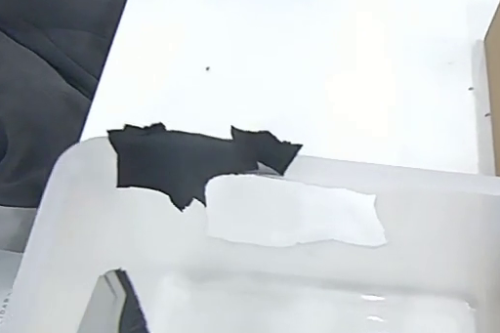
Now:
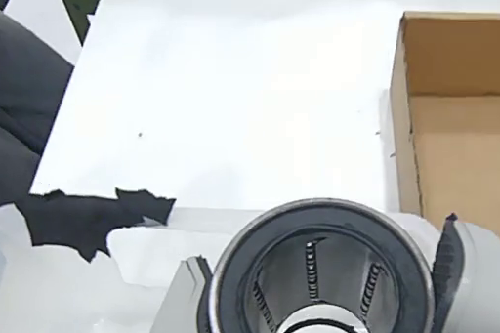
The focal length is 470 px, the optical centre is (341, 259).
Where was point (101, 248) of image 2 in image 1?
[197, 195]
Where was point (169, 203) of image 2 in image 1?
[293, 149]
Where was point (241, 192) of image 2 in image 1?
[320, 142]
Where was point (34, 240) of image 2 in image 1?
[121, 180]
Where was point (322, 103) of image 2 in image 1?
[408, 49]
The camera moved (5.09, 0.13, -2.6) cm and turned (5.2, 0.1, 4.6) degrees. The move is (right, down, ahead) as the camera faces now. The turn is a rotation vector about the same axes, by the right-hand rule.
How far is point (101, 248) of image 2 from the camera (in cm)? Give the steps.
Same point in image 1: (197, 195)
Lens distortion: small
Corrected for the turn = (197, 195) rotated by (-5.2, -0.1, -4.6) degrees = (194, 250)
Disparity in x = 194 - 101 = 93 px
Pixels from centre = 194 - 341 = -147 px
Depth = (focal length × move right - pixels from centre × move ahead) / disparity = (470 × 5.09 - (-147) × (-2.6)) / 93 = (2392.3 - 382.2) / 93 = 2010.1 / 93 = 21.6 cm
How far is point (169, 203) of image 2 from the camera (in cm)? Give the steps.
Same point in image 1: (293, 149)
Lens distortion: small
Corrected for the turn = (293, 149) rotated by (-5.2, -0.1, -4.6) degrees = (286, 197)
Disparity in x = 286 - 169 = 117 px
Pixels from centre = 286 - 341 = -55 px
Depth = (focal length × move right - pixels from centre × move ahead) / disparity = (470 × 5.09 - (-55) × (-2.6)) / 117 = (2392.3 - 143) / 117 = 2249.3 / 117 = 19.2 cm
